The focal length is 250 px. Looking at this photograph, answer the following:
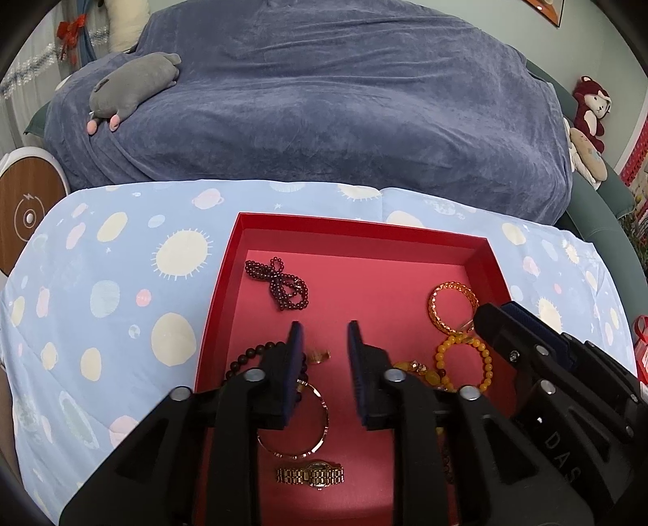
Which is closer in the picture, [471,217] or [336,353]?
[336,353]

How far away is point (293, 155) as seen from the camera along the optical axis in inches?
25.30

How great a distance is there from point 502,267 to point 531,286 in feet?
0.187

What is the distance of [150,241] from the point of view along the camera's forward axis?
23.1 cm

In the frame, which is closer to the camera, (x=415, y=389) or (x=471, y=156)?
(x=415, y=389)

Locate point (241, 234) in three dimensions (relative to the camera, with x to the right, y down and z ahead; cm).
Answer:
(-7.1, -2.4, 20.5)

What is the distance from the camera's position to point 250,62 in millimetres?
732

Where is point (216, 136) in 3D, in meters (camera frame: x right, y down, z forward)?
(-0.303, -0.356, 0.590)

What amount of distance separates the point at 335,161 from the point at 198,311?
0.589m

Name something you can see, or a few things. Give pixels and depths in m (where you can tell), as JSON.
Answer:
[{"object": "thin gold bangle", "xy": [312, 421]}, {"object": "blue blanket", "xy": [308, 101], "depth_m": 0.604}, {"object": "gold watch", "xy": [310, 476], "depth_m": 0.121}, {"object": "dark red bead string", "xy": [280, 281]}, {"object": "small gold earring", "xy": [318, 356], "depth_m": 0.176}, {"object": "dark bead bracelet", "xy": [247, 356]}]

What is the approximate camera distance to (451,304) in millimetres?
221

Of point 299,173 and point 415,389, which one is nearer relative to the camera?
point 415,389

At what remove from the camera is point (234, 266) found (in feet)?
0.624

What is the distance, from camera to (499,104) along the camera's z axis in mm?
744

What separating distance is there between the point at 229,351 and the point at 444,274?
219mm

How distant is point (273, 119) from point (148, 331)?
60.9 cm

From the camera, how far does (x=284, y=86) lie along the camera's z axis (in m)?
0.672

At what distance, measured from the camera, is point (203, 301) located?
20.0cm
